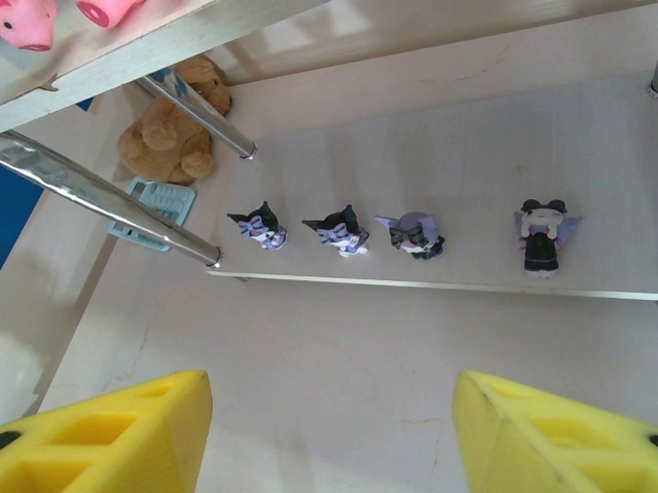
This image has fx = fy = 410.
Input: Which statement about distance from the camera is false: the dark purple-and-white figurine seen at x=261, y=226 is nearer or the pink pig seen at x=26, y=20 is nearer?
Output: the dark purple-and-white figurine is nearer
Input: Sliding the pink pig straight sideways in the image until it meets the dark purple-and-white figurine, which direction would it travel: right or left?
Output: right
Input: Which half of the photo would you search to find the pink pig, left or right?
Output: left
Input: If I nudge the dark purple-and-white figurine horizontally to increase its separation from the gripper, does it move right or left?
Output: left
Input: Which of the pink pig or the dark purple-and-white figurine would a wiper moving downward from the image's top border reach sooner?
Output: the pink pig
Input: Which would a lidar pulse from the camera bounce back from later: the pink pig or the dark purple-and-white figurine?
Output: the dark purple-and-white figurine
